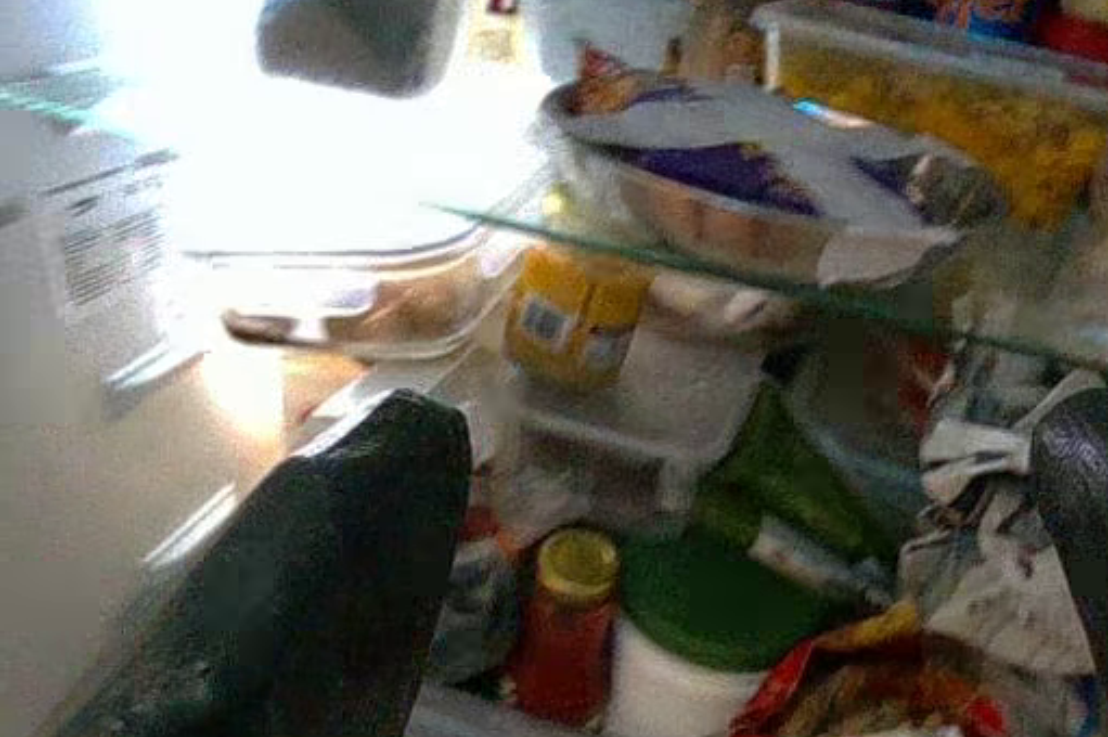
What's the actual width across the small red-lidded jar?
Around 4.3 centimetres.
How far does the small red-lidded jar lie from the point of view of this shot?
Around 39.6 centimetres.
